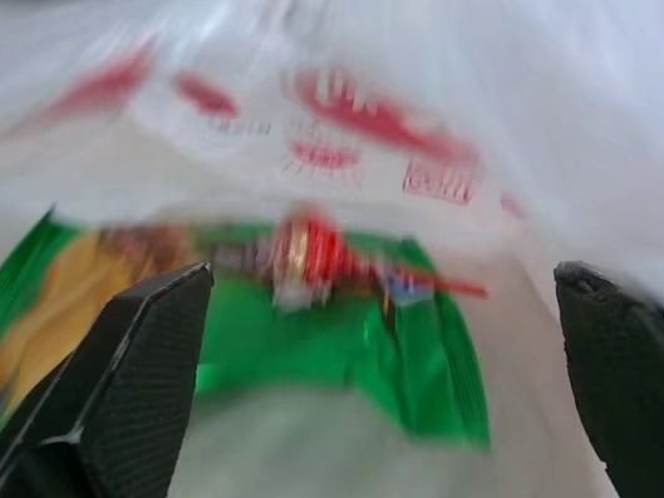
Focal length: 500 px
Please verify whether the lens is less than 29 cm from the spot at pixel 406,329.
yes
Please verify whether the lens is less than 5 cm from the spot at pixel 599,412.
no
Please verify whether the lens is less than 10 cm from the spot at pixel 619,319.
yes
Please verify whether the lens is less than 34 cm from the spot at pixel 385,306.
yes
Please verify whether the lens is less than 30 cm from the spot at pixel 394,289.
yes
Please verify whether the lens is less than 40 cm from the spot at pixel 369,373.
yes
